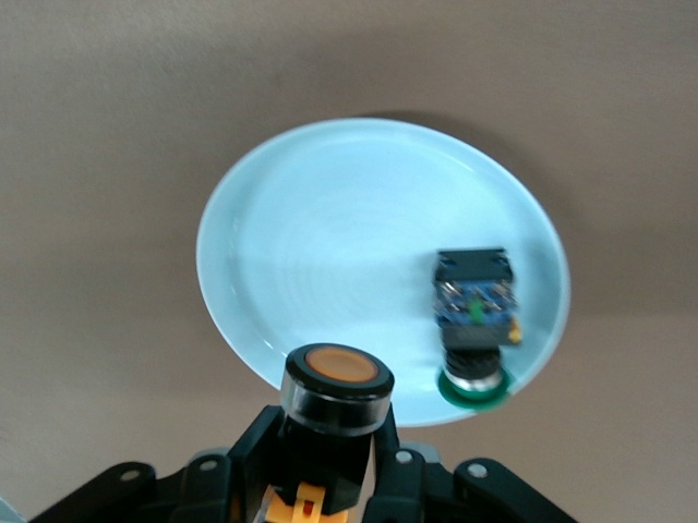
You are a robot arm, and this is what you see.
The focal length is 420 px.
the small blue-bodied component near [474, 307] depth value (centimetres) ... 19.0
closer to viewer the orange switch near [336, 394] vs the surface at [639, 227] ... orange switch near [336, 394]
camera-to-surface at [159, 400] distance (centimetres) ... 32.5
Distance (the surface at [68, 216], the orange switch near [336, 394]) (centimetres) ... 21.2
